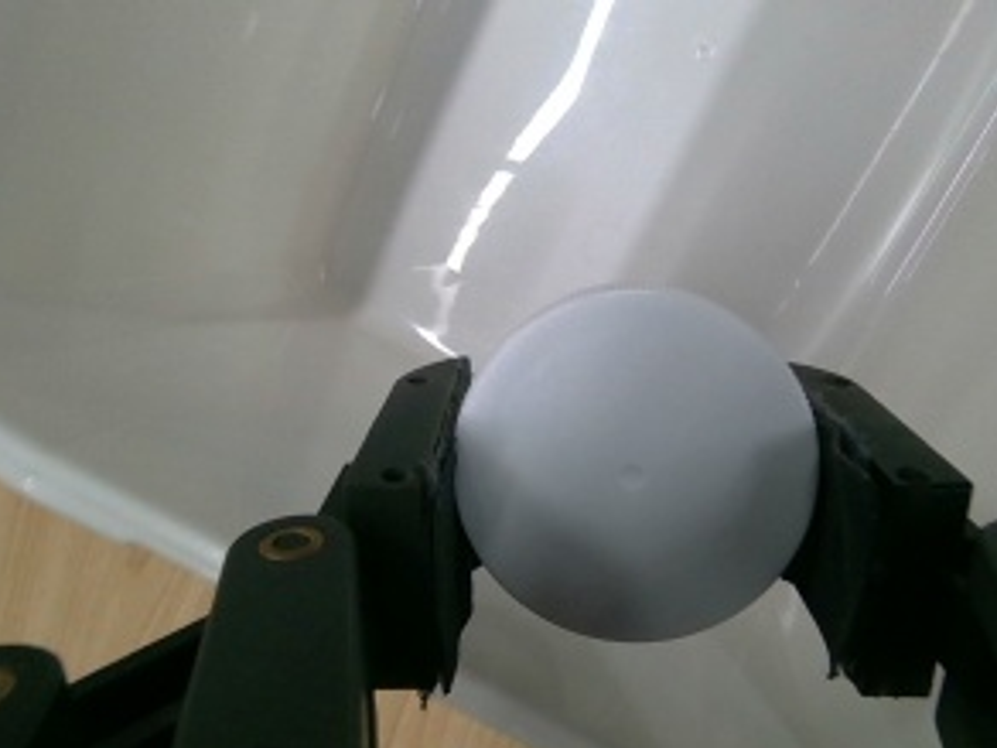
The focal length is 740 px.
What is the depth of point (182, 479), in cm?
11.7
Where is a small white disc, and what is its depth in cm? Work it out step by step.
Position in the image: (640, 435)
Edges: (459, 466), (814, 466)
Size in pixels = 814 - 459 = 355 px
Real size ≈ 4.3 cm
Distance = focal length × real size / size in pixels = 740 × 4.3 / 355 = 9.0 cm
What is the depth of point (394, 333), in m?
0.220
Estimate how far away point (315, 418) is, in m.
0.165
